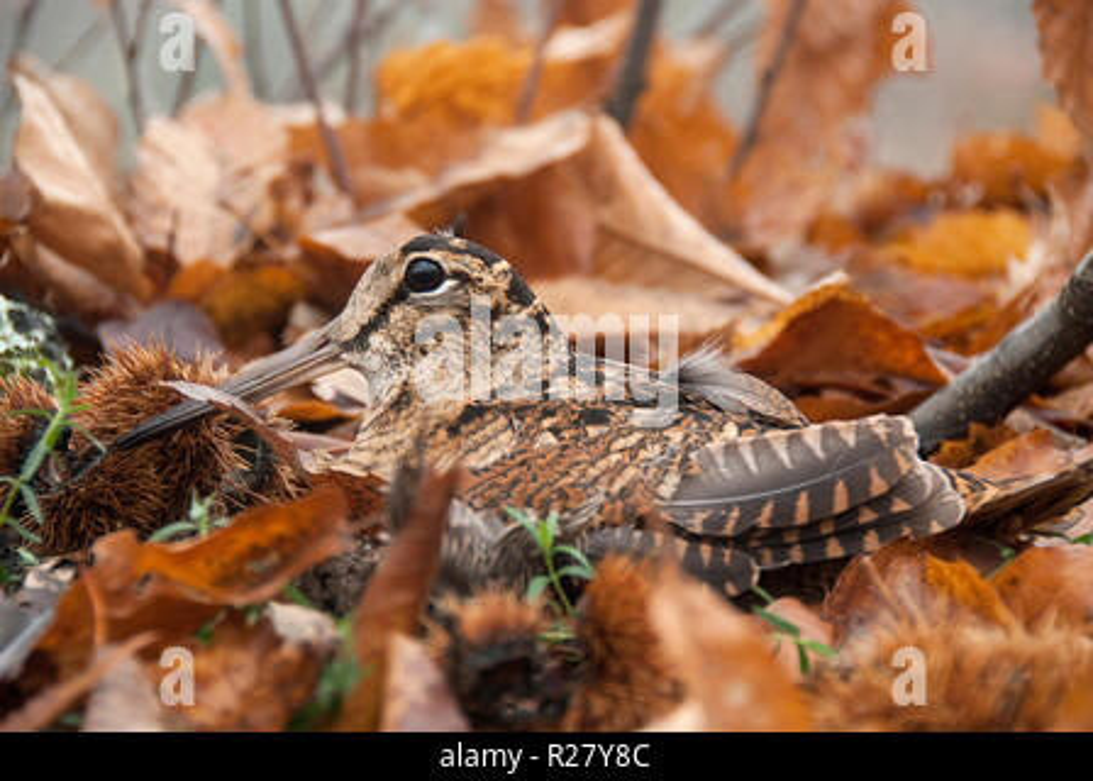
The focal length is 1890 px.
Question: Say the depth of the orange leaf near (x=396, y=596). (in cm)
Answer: 50.8

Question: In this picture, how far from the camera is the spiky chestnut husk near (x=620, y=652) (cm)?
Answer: 52.4

